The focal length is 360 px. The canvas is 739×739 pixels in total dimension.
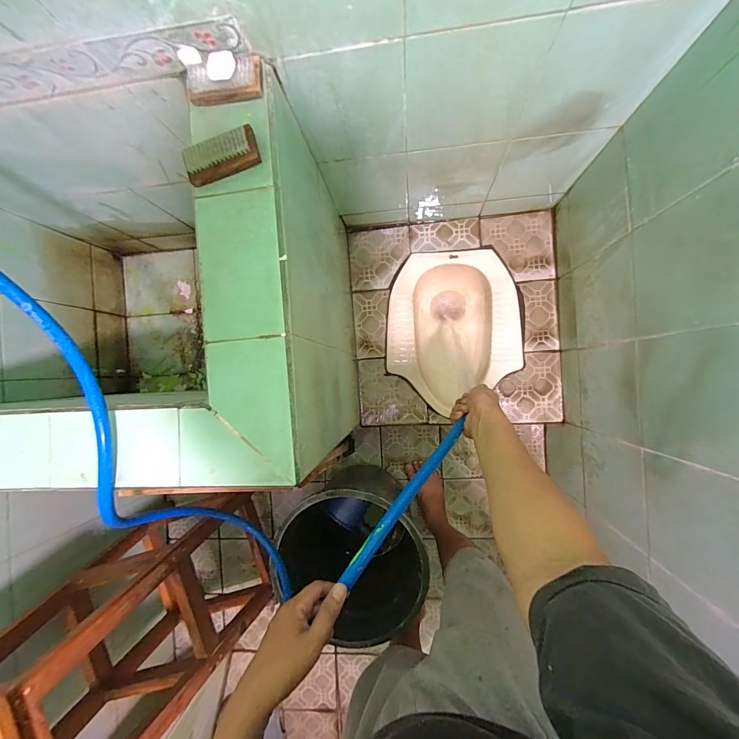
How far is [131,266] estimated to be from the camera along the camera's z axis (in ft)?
3.964

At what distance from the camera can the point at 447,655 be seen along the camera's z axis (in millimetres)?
542

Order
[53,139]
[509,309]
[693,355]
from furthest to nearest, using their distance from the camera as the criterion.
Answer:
[509,309] > [53,139] > [693,355]

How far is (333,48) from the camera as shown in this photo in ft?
1.589

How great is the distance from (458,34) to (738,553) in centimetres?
78.4

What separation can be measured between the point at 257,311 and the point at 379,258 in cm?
67.5

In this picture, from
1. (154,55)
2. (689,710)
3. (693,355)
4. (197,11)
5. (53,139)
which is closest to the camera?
(689,710)

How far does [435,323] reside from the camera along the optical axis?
1.151m

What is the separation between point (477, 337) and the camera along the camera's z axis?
3.640 feet

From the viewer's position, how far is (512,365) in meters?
1.039

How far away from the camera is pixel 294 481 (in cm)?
47.7

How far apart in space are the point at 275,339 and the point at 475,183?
80.6 centimetres

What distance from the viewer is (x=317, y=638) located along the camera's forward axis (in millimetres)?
389

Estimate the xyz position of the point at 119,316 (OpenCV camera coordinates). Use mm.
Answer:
(-837, -179, 1194)

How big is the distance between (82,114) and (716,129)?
95.0 centimetres

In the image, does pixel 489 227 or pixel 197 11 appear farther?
pixel 489 227

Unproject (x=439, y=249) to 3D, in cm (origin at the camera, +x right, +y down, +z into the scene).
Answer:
(21.1, -36.3, 107.5)

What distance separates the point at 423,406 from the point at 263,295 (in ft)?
2.277

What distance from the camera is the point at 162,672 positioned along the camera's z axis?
3.167ft

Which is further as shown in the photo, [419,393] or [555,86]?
[419,393]

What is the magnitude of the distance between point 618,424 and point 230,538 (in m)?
1.319

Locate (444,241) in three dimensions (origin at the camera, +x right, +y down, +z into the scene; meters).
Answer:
(0.224, -0.385, 1.071)

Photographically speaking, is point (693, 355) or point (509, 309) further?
point (509, 309)
